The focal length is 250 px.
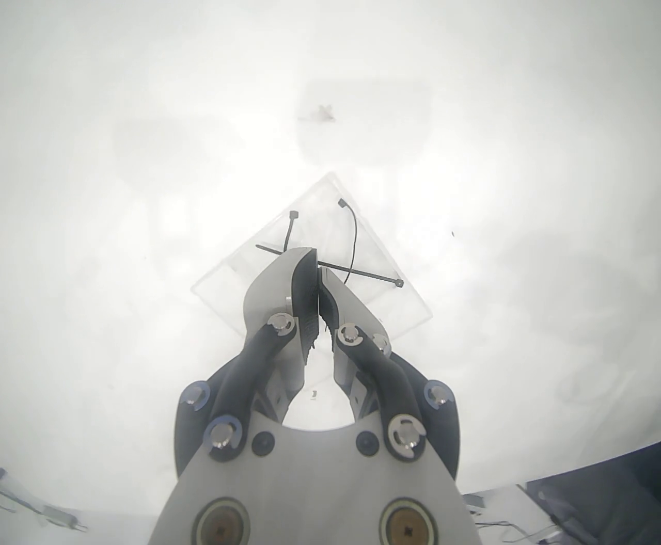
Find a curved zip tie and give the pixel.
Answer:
(356,238)

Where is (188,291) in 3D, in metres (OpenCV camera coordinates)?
(-0.097, 0.014, 0.178)

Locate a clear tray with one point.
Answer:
(397, 303)

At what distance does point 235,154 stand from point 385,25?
0.10 meters

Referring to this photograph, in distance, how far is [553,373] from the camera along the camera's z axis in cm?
20.7

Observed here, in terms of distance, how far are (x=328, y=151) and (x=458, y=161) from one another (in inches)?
3.07

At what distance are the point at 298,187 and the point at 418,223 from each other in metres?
0.08

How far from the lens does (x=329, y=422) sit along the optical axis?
22.9cm

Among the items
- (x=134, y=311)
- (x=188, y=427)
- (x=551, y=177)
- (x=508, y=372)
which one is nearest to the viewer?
(x=188, y=427)

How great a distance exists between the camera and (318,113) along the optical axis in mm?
136

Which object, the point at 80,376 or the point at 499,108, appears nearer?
the point at 499,108

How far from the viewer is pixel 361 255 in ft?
0.55

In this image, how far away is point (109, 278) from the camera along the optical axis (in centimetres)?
17.4

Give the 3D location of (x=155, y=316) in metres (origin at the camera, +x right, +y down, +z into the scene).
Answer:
(-0.127, 0.034, 0.186)

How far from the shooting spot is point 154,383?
0.693 feet

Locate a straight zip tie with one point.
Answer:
(361, 273)

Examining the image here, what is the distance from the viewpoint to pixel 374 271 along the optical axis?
0.561 ft

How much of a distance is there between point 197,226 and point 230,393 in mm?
125

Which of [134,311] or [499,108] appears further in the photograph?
[134,311]

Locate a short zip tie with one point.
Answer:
(288, 233)

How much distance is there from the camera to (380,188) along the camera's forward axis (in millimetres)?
151
